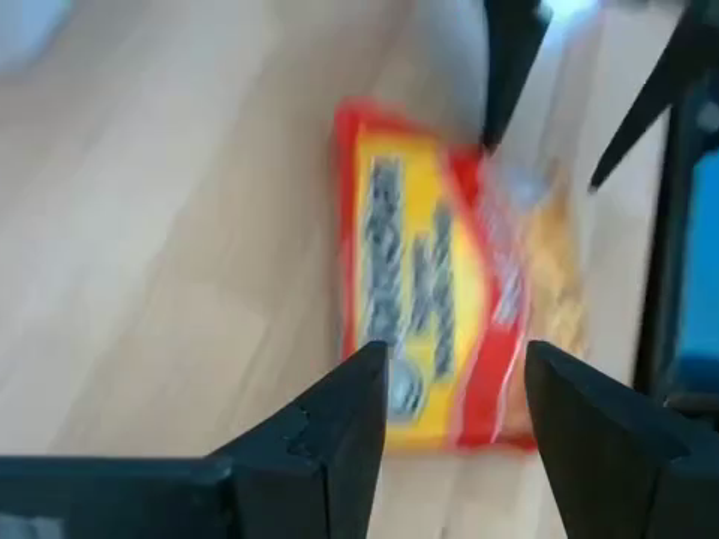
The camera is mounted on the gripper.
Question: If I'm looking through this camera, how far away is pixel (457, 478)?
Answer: about 201mm

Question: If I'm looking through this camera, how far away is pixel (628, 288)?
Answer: about 263mm

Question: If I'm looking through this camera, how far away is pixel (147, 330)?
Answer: about 175mm

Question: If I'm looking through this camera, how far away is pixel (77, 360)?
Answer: about 165mm

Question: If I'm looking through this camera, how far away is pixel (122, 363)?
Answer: about 170mm

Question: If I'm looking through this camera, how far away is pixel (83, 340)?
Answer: about 167mm

